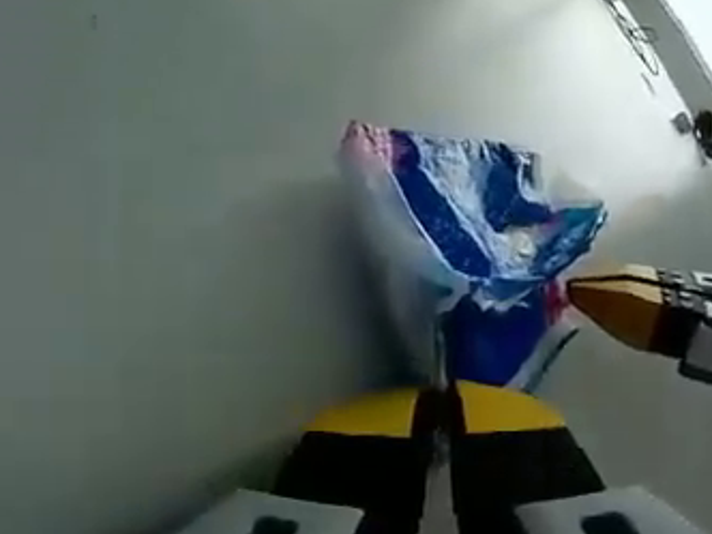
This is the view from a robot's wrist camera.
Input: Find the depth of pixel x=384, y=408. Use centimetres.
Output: 10.1 centimetres
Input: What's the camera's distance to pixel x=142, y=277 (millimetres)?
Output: 116 millimetres
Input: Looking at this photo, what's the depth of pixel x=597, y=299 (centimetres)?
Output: 19.5 centimetres
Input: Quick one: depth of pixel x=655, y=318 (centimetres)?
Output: 17.7 centimetres
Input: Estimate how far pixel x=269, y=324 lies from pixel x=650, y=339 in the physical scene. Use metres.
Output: 0.171 metres
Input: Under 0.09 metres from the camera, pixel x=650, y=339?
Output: no
